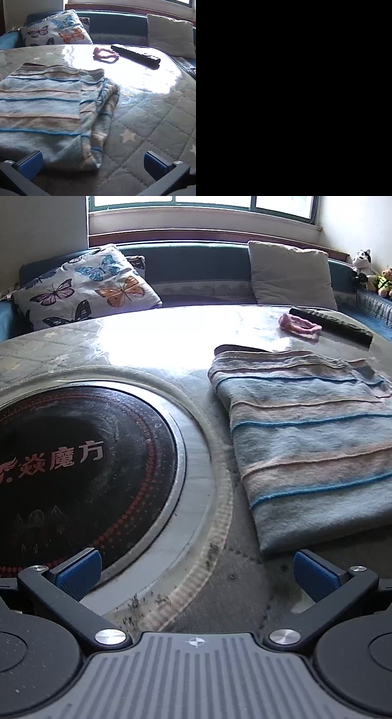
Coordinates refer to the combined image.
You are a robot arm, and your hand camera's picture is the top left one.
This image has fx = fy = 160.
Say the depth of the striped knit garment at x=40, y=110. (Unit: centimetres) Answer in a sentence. Along the camera's viewing axis, the striped knit garment at x=40, y=110 is 20.2 centimetres out.
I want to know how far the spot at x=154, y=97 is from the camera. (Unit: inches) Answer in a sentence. Looking through the camera, the spot at x=154, y=97 is about 11.6 inches away.
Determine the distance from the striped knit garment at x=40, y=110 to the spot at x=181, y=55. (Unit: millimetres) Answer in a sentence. The distance separating the striped knit garment at x=40, y=110 and the spot at x=181, y=55 is roughly 1823 millimetres.
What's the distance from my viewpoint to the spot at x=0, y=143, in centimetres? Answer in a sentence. The spot at x=0, y=143 has a depth from the camera of 15.7 centimetres.
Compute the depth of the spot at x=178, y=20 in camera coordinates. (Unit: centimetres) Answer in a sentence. From where the picture was taken, the spot at x=178, y=20 is about 157.2 centimetres away.
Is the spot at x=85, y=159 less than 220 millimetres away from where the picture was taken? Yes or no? yes
